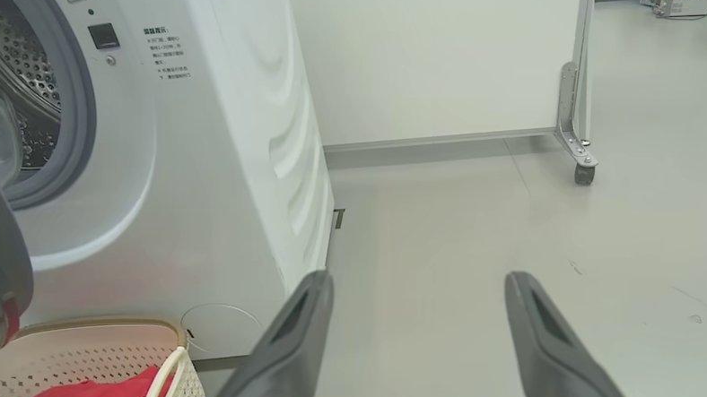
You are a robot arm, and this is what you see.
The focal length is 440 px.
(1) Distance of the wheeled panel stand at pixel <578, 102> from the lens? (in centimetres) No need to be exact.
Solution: 105 centimetres or so.
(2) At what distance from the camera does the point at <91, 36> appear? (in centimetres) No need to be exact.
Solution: Around 47 centimetres.
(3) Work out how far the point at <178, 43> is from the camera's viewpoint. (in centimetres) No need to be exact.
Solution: It's 45 centimetres away.
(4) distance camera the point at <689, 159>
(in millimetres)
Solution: Roughly 969 millimetres from the viewpoint.
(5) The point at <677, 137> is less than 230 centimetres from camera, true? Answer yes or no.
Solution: Yes.
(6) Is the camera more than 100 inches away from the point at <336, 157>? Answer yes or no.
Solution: No.
